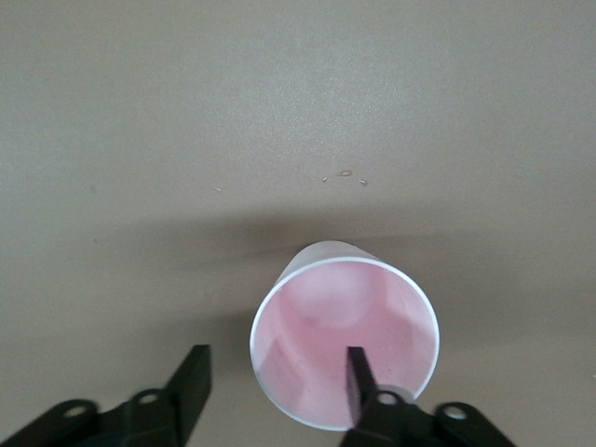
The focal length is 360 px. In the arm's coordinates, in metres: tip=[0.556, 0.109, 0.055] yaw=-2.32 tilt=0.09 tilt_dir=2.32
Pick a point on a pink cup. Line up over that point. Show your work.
Pink cup: pixel (336, 298)
Spot straight below the gripper: (278, 364)
Error right in the image ≈ 0.031 m
Error up in the image ≈ 0.007 m
Image right, in the arm's axes = (cos(yaw), sin(yaw)) = (cos(-2.32), sin(-2.32)) = (-0.681, -0.732)
Image up, in the arm's axes = (-sin(yaw), cos(yaw)) = (0.732, -0.681)
Move = error right × image right + error up × image up = 0.031 × (-0.681, -0.732) + 0.007 × (0.732, -0.681) = (-0.016, -0.027) m
Goal = tip + move = (0.556, 0.109) + (-0.016, -0.027) = (0.540, 0.082) m
Distance to move = √((-0.016)² + (-0.027)²) = 0.031 m
Already lined up (within 0.02 m)? 0.031 ≥ 0.02, so no
